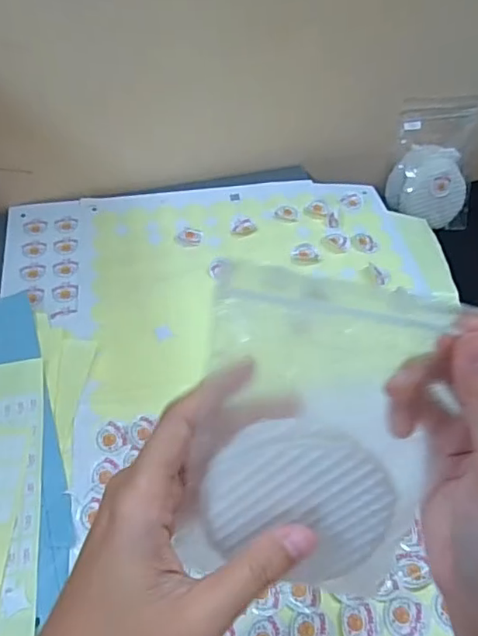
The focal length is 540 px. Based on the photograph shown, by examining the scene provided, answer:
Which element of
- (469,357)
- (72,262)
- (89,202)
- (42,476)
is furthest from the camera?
(89,202)

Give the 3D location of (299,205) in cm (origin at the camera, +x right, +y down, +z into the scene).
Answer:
(6.5, -12.1, 57.6)

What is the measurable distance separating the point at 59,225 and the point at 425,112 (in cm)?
42.2

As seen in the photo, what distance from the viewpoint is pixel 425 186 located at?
635 millimetres

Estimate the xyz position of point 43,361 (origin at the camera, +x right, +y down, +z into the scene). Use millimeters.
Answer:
(-160, 36, 445)

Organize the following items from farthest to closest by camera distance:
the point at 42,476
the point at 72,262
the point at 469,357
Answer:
the point at 72,262, the point at 42,476, the point at 469,357

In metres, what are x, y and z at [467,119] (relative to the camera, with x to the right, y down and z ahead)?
(0.262, -0.227, 0.617)

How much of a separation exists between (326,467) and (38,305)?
362 millimetres

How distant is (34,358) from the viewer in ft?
1.47

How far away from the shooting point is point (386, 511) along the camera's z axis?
21.0 centimetres

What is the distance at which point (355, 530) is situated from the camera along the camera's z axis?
0.706 ft

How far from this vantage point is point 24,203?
0.57 metres

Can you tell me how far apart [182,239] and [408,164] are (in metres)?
0.29

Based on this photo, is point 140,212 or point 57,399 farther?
point 140,212

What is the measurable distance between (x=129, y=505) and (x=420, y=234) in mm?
461

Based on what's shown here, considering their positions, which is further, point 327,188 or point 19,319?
point 327,188

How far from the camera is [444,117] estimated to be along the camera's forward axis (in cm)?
61.4

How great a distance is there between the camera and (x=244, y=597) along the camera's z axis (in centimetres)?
18.9

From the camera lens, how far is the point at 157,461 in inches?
7.91

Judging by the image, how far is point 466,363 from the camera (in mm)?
182

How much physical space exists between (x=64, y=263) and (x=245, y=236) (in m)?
0.18

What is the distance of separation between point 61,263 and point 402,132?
1.321 feet
